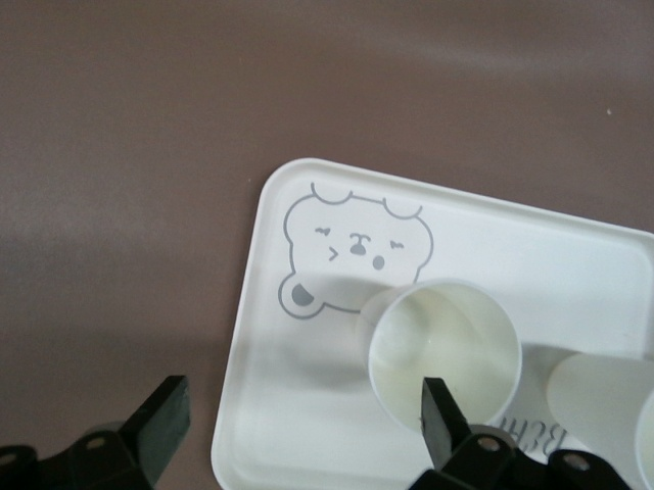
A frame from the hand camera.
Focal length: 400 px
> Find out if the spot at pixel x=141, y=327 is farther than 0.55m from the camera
No.
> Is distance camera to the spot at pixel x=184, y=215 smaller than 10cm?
No.
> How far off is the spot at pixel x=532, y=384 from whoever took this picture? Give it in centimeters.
Roughly 28.1cm from the viewpoint.
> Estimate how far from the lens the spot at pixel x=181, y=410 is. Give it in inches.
Around 5.7in.
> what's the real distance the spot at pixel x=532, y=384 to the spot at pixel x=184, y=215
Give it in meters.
Roughly 0.268m.
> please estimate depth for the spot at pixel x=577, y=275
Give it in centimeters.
Looks like 28.8cm.
